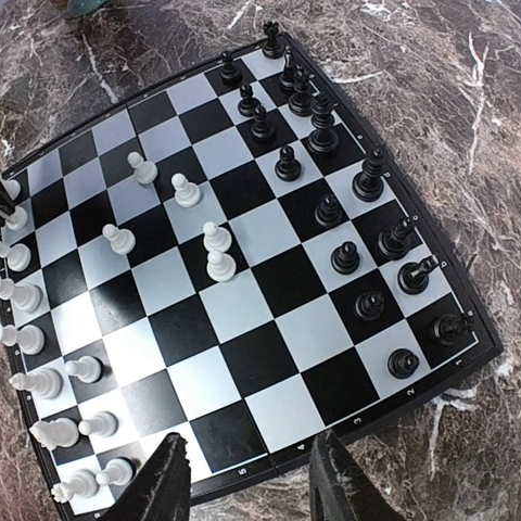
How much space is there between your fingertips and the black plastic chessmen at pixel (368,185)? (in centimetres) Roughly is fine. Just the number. 16
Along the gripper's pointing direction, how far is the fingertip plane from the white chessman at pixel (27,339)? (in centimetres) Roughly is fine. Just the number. 10
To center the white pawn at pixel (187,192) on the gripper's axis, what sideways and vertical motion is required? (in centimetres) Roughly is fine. 4 left, 3 up
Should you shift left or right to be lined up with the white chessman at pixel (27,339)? left
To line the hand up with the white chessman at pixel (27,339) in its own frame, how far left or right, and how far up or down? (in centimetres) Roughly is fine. 14 left, 4 down
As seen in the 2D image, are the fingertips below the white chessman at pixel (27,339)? yes
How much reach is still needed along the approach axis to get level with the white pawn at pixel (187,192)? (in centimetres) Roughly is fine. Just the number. 15
